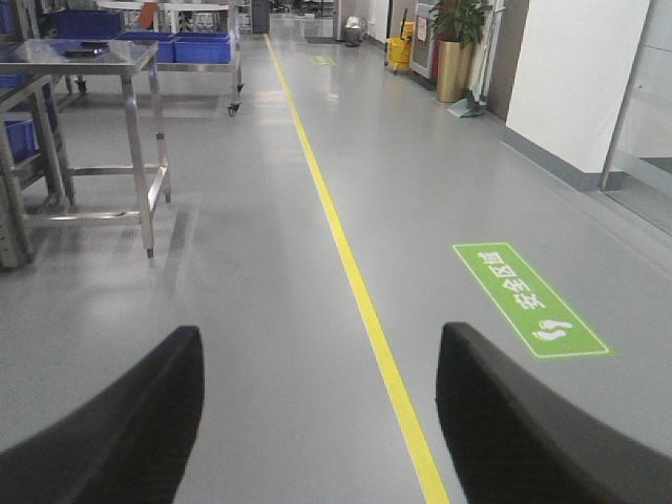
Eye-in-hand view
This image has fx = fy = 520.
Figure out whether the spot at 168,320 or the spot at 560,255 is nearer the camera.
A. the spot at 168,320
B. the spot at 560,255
A
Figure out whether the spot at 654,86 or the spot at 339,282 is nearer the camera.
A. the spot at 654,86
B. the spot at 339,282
B
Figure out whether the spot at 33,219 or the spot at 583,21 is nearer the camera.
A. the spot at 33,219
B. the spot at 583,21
A
